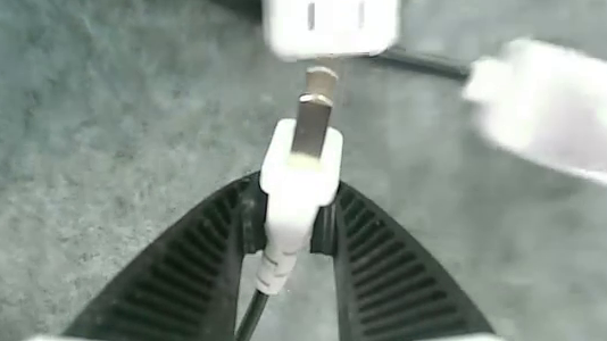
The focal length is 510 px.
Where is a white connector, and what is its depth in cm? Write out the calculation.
Location: (583, 116)
Edge pixels: (563, 170), (595, 59)
Size in the image = √((595 − 563)² + (170 − 59)²) = 116 px
Actual size ≈ 3.0 cm
Distance from the camera = focal length × actual size ÷ size in the image = 510 × 3.0 ÷ 116 = 13.2 cm
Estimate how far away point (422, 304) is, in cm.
8.9
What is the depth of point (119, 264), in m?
0.164
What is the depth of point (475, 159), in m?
0.157
